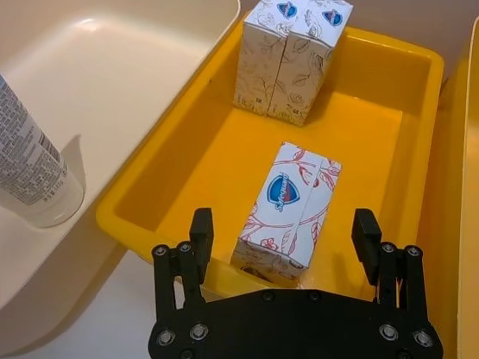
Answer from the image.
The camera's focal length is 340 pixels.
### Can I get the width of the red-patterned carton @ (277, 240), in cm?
Around 3 cm

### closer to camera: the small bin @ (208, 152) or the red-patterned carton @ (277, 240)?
The red-patterned carton

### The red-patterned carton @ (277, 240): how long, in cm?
Around 7 cm

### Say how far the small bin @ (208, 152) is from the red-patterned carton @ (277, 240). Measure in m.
Around 0.16 m

